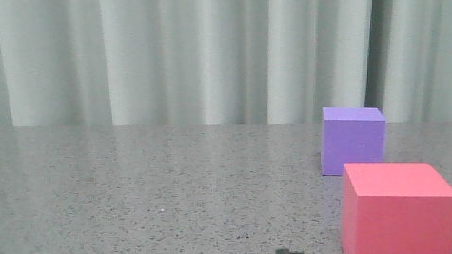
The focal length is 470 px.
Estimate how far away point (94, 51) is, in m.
0.684
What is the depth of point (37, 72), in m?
0.677
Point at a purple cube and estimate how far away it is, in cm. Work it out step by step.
Pixel: (353, 130)
Opposite edges: (323, 141), (383, 141)
Apparent size = 383 - 323 = 60 px
True size ≈ 6.1 cm
Distance from the camera = focal length · true size / apparent size = 470 · 6.1 / 60 = 47.8 cm
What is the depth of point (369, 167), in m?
0.320
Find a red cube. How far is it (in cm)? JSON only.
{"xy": [400, 206], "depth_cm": 27.7}
